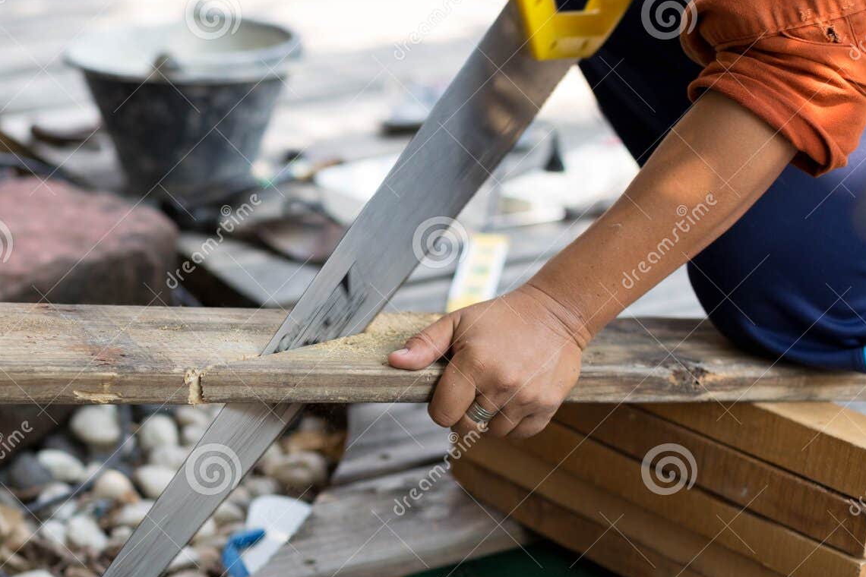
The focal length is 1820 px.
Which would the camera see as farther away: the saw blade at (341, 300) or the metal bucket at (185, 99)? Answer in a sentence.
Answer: Of the saw blade at (341, 300) and the metal bucket at (185, 99), the one sitting further away is the metal bucket.
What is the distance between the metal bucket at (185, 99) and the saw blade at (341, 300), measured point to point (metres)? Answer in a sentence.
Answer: The real-world distance between the metal bucket at (185, 99) and the saw blade at (341, 300) is approximately 0.77 m.
